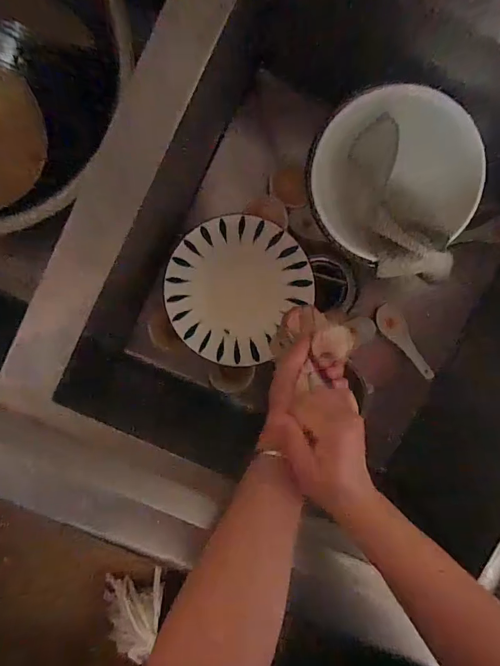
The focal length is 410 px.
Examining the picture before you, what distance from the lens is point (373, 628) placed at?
312mm

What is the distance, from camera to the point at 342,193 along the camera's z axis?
45.6 cm

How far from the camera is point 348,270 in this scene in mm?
600

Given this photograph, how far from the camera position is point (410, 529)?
1.144 feet

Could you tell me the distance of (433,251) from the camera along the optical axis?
43.6 cm

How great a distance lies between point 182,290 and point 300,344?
18.3 centimetres

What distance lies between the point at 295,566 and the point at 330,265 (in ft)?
1.311

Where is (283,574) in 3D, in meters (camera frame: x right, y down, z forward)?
(0.027, 0.197, 0.332)

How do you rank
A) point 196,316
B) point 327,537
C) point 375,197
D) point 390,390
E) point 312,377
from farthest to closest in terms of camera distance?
point 390,390 > point 196,316 > point 375,197 > point 312,377 > point 327,537

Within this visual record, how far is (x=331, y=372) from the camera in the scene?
418 mm

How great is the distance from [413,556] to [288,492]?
4.48 inches

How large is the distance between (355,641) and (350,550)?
61 millimetres

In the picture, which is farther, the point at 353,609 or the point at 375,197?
the point at 375,197

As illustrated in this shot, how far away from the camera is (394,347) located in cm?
59.8

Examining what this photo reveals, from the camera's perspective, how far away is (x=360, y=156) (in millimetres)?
447

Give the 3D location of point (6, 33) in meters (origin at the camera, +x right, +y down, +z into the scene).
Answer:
(-0.231, -0.285, 0.387)

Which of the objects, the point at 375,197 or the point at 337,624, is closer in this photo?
the point at 337,624

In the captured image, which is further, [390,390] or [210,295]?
[390,390]

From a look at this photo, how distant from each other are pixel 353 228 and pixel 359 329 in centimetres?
19.4

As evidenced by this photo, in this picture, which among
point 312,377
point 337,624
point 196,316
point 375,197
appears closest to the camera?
point 337,624

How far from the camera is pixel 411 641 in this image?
0.998 ft

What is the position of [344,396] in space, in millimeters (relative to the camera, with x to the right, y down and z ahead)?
(85, 57, 370)

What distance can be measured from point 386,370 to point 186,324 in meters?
0.301
